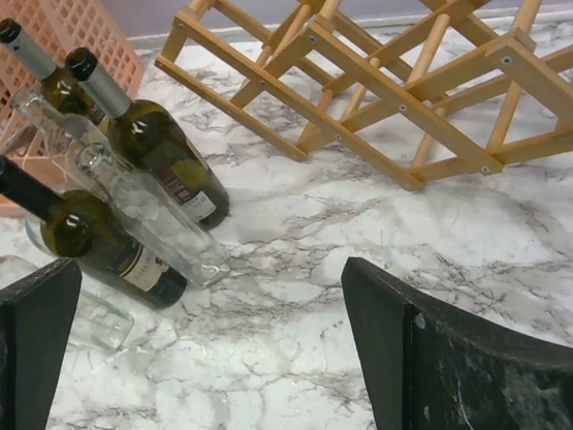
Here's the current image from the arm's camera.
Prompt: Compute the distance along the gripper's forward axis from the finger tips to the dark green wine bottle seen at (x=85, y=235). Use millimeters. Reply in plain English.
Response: Projected onto the approach axis, the distance from the fingertips to the dark green wine bottle seen at (x=85, y=235) comes to 173 mm.

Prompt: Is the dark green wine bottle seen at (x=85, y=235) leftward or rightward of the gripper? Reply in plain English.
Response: Measured against the claw, the dark green wine bottle seen at (x=85, y=235) lies left.

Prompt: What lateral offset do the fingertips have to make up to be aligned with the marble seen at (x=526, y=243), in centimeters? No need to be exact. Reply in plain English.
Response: The lateral move that lines the hand up with the marble seen at (x=526, y=243) is 31 cm right.

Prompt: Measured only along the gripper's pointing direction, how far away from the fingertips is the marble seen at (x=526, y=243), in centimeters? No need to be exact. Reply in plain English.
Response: Looking down the gripper's axis, the fingertips are behind the marble seen at (x=526, y=243) by 19 cm.

